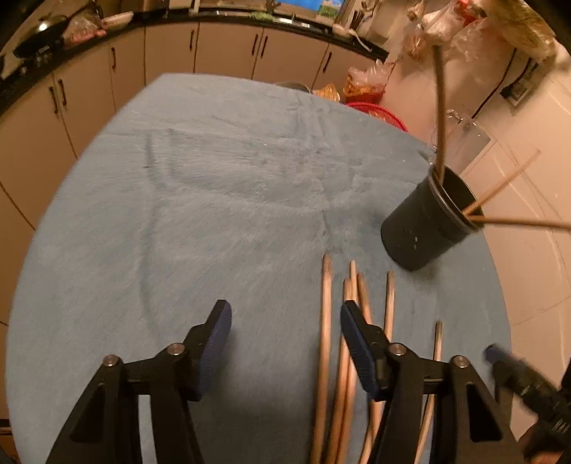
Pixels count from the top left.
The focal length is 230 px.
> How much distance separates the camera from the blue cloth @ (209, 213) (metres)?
0.200 metres
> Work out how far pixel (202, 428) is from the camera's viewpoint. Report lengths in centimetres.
10.6 centimetres
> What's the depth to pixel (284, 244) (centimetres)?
20.5 centimetres
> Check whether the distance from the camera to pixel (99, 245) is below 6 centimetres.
No
